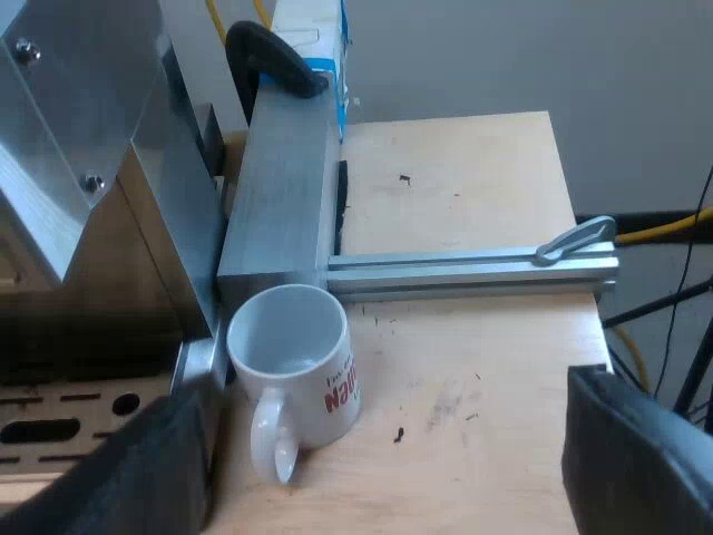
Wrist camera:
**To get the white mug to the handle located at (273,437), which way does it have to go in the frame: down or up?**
down

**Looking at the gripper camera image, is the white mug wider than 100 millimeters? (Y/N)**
N

